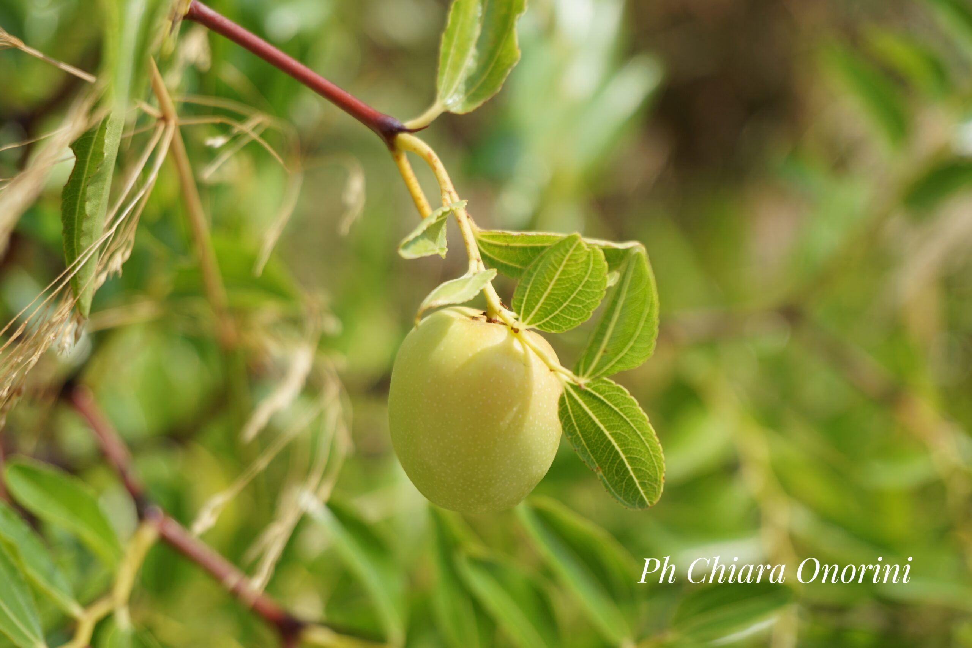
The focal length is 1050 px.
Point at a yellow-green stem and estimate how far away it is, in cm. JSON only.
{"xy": [469, 242], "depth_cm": 13.8}
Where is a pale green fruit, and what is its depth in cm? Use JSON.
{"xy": [474, 411], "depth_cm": 14.0}
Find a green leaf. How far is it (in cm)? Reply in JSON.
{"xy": [89, 204], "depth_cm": 13.1}
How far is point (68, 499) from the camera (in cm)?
19.1
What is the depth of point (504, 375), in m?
0.14
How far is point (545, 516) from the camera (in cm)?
20.4
